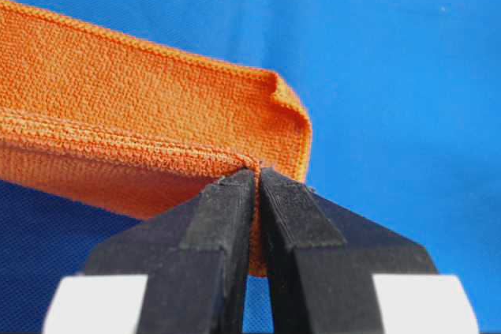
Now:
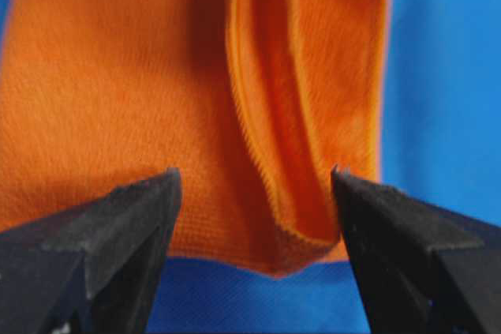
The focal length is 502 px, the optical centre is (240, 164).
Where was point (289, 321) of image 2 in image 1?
out of view
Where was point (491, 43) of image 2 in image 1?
[333, 181]
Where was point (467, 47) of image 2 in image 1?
[312, 183]
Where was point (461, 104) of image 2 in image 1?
hidden
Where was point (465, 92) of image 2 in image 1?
hidden
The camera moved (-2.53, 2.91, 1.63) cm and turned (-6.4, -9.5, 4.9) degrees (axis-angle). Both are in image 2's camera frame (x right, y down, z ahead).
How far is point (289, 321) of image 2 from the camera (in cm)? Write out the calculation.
Same point in image 1: out of view, so can't triangulate
Depth by eye ~ 18.8 cm
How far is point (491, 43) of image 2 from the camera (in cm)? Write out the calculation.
Same point in image 1: (333, 181)
Lens distortion: small
Without the rotation = (333, 181) rotated by (6.4, 9.5, -4.9) degrees = (422, 112)
Shift in x = 422 - 491 = -69 px
Pixels from centre = 422 - 240 = 182 px
Depth = (focal length * move right - pixels from centre * move ahead) / shift = (502 * (-2.53) - 182 * 1.63) / (-69) = (-1270.06 - 296.66) / (-69) = -1566.72 / (-69) = 22.7 cm
